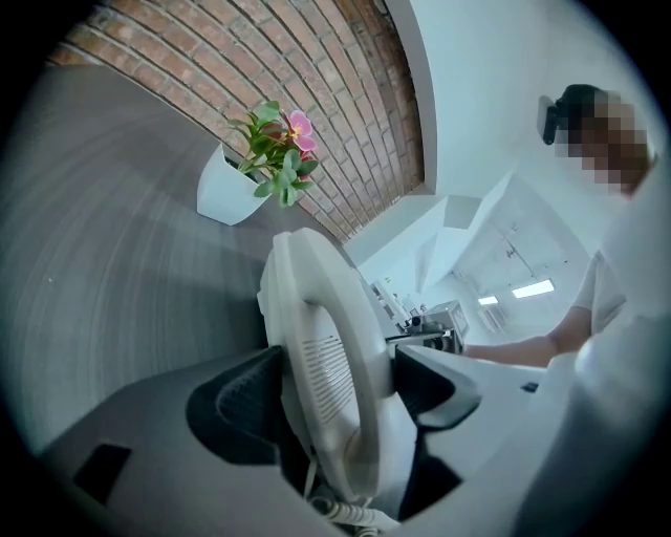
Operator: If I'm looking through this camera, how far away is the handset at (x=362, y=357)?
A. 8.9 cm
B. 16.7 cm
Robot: A
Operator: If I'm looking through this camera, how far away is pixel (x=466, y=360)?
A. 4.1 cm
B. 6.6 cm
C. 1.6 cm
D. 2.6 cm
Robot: B
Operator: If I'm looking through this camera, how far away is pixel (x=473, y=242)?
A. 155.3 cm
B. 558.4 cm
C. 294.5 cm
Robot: C
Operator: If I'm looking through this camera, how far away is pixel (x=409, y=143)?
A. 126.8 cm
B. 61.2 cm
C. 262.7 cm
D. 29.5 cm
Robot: B
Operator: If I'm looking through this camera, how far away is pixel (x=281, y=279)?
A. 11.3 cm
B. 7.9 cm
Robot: A
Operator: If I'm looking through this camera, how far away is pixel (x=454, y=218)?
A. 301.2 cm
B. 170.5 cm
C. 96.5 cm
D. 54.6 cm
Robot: C
